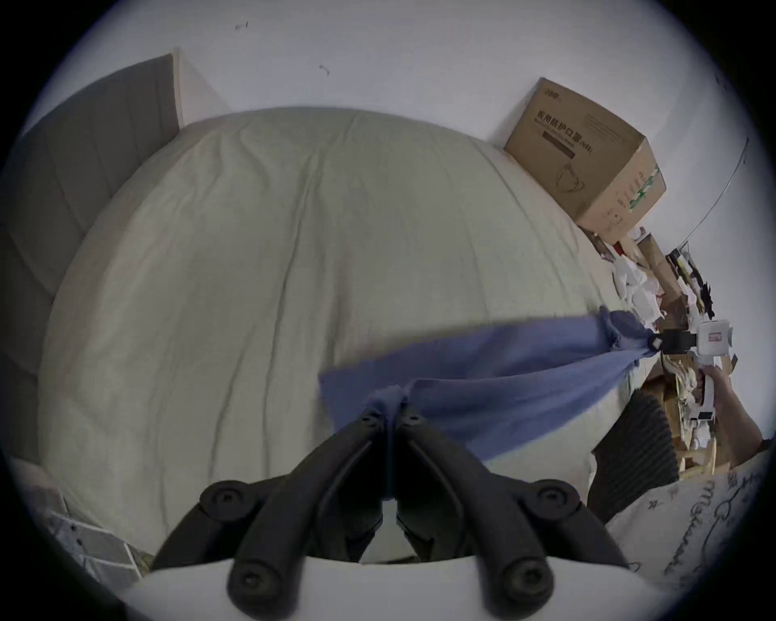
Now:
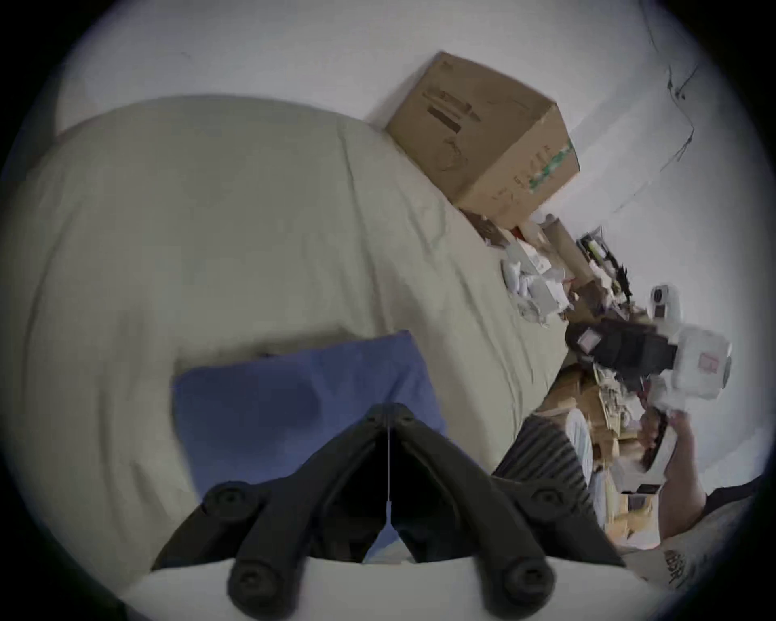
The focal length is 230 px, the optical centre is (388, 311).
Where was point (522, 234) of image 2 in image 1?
[623, 249]
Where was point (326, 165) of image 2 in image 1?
[501, 190]
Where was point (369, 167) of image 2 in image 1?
[522, 192]
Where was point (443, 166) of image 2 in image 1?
[564, 189]
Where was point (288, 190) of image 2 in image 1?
[495, 209]
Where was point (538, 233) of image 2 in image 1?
[634, 248]
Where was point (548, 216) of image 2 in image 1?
[641, 231]
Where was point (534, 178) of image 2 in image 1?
[632, 199]
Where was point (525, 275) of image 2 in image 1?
[629, 286]
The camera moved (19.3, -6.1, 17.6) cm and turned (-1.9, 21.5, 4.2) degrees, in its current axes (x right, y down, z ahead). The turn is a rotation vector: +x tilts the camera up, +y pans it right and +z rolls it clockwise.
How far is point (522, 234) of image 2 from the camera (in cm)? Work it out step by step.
Match in image 1: (623, 249)
Lens distortion: too large to triangulate
Estimated depth ≈ 97.3 cm
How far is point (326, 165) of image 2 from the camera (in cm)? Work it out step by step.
Match in image 1: (501, 190)
Lens distortion: too large to triangulate
Estimated depth ≈ 38.9 cm
